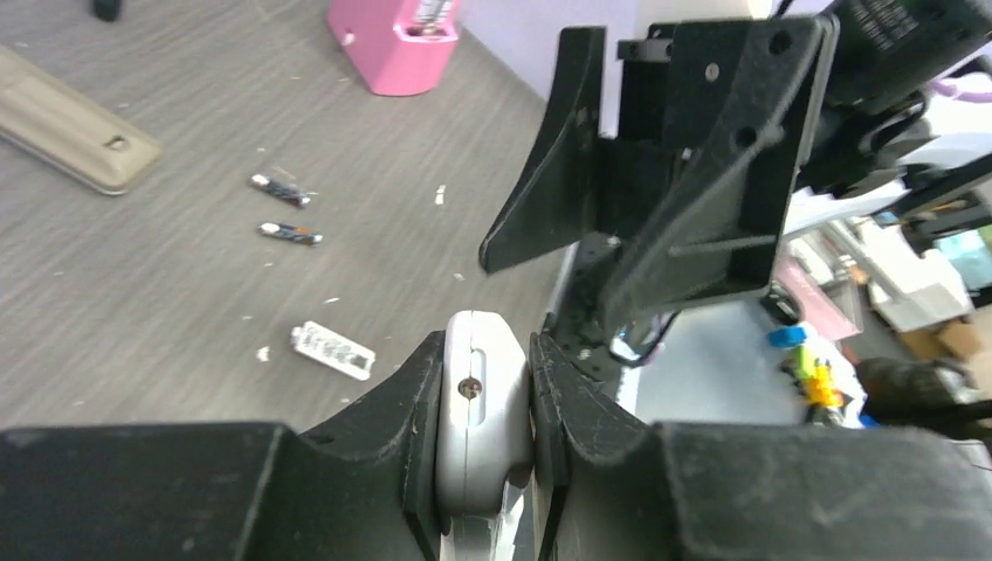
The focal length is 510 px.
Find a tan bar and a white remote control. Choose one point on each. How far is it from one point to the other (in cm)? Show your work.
Tan bar: pixel (70, 123), depth ≈ 30.7 cm
White remote control: pixel (480, 403), depth ≈ 10.5 cm
Offset across the image ≈ 28.5 cm
Depth offset = 30.7 - 10.5 = 20.2 cm
Total distance = √(offset across the image² + depth offset²) = √(28.5² + 20.2²) = 34.9 cm
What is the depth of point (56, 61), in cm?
34.0
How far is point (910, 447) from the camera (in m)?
0.034
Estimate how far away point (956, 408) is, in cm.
251.9
